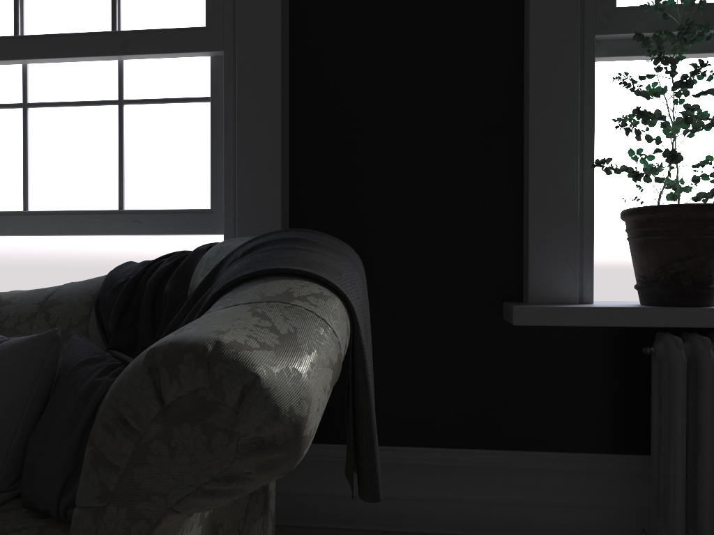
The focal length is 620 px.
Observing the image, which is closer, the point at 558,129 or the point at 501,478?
the point at 558,129

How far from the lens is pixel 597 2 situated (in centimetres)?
227

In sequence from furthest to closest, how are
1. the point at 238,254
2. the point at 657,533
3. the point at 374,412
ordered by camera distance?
the point at 657,533 → the point at 238,254 → the point at 374,412

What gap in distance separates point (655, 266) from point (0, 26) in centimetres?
274

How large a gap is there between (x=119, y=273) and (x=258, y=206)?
0.62 meters

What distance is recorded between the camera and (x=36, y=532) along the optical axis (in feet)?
4.49

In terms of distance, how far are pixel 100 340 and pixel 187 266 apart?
0.35m

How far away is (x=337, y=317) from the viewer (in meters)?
1.08

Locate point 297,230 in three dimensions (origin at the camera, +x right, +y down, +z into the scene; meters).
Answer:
(-0.15, -0.12, 1.51)

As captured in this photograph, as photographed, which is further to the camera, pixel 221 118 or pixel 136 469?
pixel 221 118

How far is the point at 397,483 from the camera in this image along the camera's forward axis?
2465mm

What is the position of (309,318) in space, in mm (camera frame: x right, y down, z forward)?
(-77, 64, 1010)

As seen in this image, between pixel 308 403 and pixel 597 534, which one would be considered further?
pixel 597 534

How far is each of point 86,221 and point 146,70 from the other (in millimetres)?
676

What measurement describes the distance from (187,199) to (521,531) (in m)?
1.87

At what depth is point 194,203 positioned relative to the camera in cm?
254

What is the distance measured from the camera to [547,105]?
89.1 inches

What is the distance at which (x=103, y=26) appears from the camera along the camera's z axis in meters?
2.52

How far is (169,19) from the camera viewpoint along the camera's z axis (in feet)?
8.17

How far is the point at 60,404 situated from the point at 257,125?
129 centimetres

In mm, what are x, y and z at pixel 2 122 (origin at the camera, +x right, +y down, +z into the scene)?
(-1513, -673, 2638)

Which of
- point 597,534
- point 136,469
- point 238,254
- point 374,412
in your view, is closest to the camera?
point 136,469

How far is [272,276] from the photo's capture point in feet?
3.85
